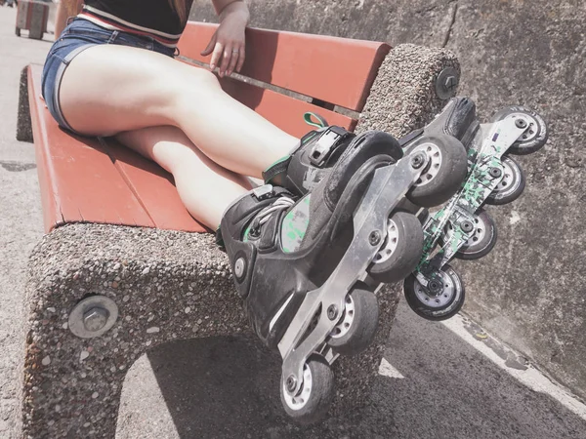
Query: how long is the skate frame seen at (347, 268)
(in centimeters)
Result: 27.5 centimetres
Query: Find the distance between the skate buckle seen at (323, 147) and the camera. (in centimeters)
Result: 85.5 centimetres
Query: Please tell me the depth of the skate frame seen at (347, 268) as seen from the camera. (in centimeters)
Result: 76.6 centimetres
